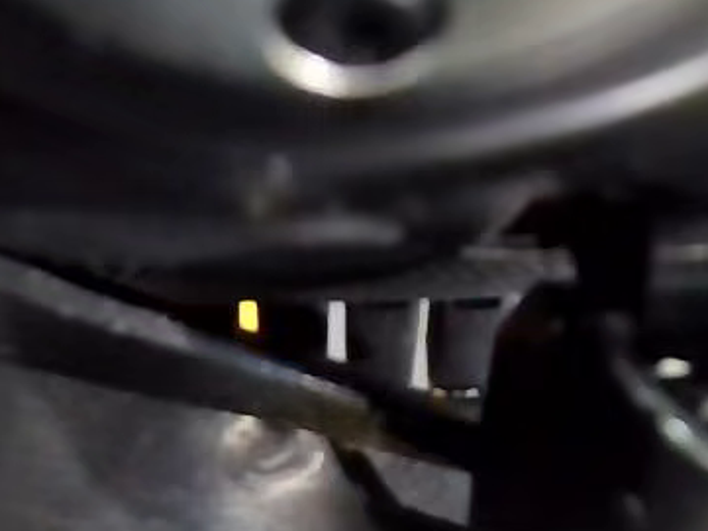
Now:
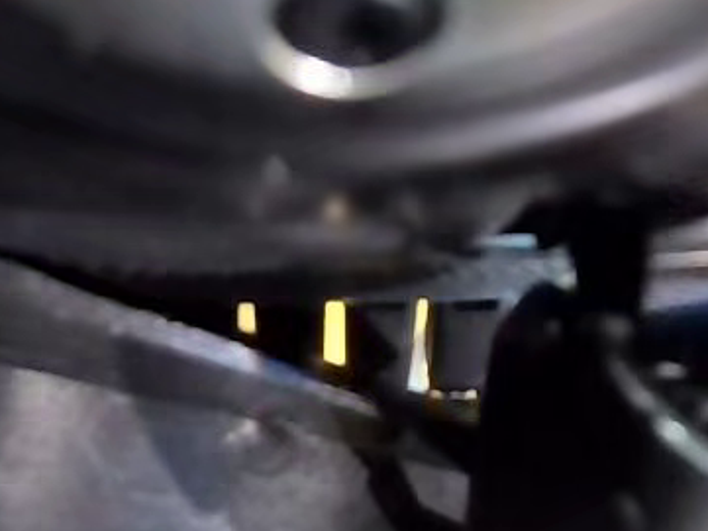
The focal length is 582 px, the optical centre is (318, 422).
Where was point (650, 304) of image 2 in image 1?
moved
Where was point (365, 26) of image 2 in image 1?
on the gripper
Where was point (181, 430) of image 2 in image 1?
moved
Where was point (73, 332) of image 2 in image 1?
moved
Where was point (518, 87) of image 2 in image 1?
moved
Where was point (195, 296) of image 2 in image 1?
on the gripper
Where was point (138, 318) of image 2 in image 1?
moved
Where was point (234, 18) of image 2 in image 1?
moved
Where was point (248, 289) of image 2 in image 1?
on the gripper
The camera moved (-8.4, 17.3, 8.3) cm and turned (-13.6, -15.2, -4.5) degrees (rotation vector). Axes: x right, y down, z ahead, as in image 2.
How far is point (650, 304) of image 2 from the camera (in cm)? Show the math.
In image 1: it moved, so can't triangulate
Depth ≈ 5.1 cm
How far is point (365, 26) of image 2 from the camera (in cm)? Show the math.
In image 1: it moves with the camera, so can't triangulate
Depth ≈ 4.1 cm
